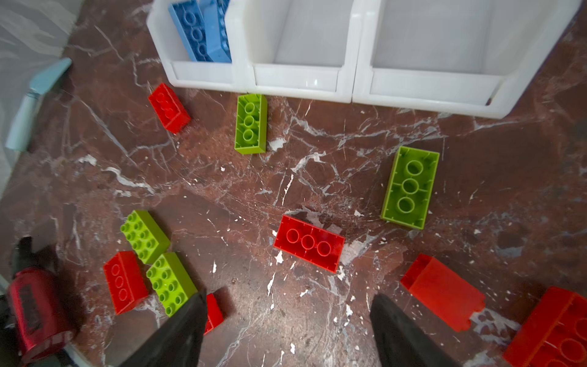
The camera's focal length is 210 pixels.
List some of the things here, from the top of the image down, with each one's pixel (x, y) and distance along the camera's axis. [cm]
blue toy brick: [187, 18], 25.3 cm
blue toy brick: [217, 47], 24.1 cm
white plastic bin: [305, 49], 25.7 cm
white plastic bin: [478, 57], 19.9 cm
white plastic bin: [180, 71], 26.6 cm
red toy brick: [173, 116], 28.3 cm
green toy brick: [250, 136], 24.9 cm
green toy brick: [411, 180], 18.2 cm
green toy brick: [146, 238], 26.1 cm
red toy brick: [323, 248], 19.6 cm
green toy brick: [173, 286], 23.5 cm
red toy brick: [127, 287], 25.9 cm
red toy brick: [451, 298], 15.2 cm

